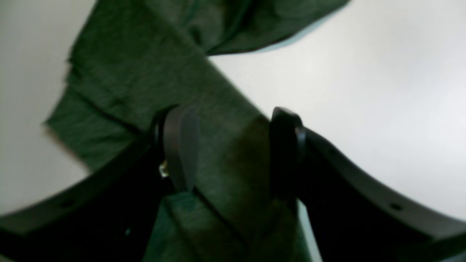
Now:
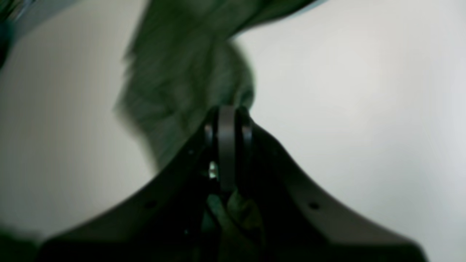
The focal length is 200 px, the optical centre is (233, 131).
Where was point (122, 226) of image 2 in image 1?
on the gripper
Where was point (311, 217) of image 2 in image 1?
on the gripper
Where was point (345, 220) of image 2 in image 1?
on the gripper
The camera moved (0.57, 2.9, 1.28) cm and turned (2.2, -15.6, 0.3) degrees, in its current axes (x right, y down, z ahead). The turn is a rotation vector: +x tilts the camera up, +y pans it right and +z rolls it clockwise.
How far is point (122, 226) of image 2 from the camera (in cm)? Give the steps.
Match in image 1: it moves with the camera, so can't triangulate
Estimated depth ≈ 4.8 cm
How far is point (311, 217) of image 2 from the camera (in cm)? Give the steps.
Match in image 1: it moves with the camera, so can't triangulate
Estimated depth ≈ 5.1 cm
